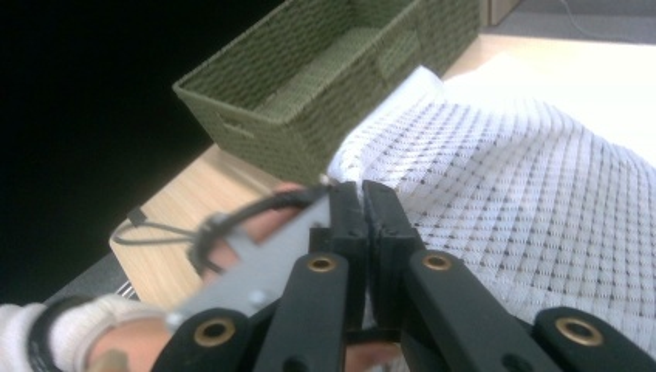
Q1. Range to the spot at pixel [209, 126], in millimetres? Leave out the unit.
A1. 503

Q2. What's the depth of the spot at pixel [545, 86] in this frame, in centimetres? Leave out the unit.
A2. 39.9

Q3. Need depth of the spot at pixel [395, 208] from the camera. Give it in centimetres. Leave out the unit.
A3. 9.1

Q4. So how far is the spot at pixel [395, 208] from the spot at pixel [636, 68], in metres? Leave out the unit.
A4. 0.451

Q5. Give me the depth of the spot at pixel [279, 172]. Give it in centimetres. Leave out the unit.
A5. 43.3

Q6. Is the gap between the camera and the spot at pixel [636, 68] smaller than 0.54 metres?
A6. yes

